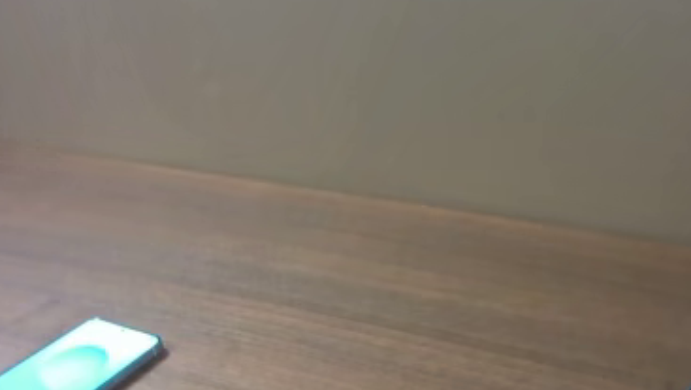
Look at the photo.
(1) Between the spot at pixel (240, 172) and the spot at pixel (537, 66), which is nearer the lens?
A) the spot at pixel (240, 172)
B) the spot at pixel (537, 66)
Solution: B
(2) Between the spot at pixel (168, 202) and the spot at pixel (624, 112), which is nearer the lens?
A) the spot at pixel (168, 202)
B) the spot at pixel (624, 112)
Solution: B
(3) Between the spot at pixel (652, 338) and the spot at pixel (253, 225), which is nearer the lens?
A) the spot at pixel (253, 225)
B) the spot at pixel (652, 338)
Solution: B
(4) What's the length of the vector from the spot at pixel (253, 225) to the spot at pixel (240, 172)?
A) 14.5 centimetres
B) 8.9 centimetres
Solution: A
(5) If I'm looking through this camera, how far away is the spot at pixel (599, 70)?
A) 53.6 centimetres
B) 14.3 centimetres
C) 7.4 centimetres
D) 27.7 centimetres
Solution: A
